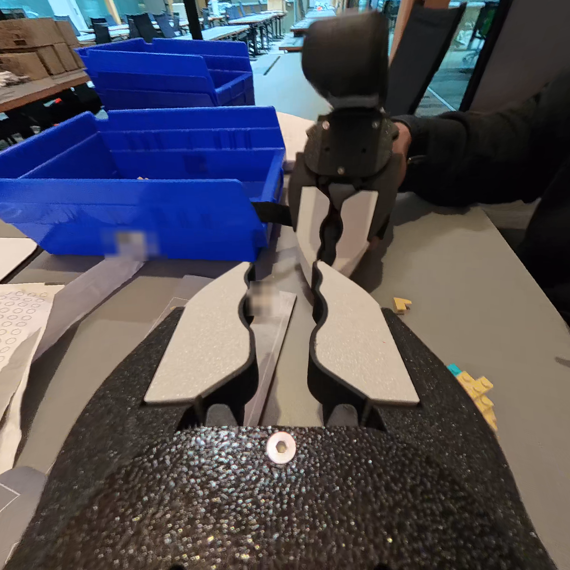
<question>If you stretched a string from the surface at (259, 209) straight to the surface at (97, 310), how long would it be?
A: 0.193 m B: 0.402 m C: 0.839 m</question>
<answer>A</answer>
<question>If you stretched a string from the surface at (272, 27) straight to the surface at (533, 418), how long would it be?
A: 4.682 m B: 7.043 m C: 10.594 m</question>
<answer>B</answer>
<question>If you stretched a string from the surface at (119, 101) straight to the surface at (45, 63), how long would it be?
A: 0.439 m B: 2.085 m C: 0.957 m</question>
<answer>B</answer>
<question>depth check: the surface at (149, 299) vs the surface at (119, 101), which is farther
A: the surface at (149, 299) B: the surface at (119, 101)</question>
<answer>B</answer>
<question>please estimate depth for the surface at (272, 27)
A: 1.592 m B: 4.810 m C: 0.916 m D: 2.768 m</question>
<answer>B</answer>
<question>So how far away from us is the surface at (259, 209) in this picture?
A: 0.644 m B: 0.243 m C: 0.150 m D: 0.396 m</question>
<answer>B</answer>
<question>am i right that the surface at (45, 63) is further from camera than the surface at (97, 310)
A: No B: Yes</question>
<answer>B</answer>
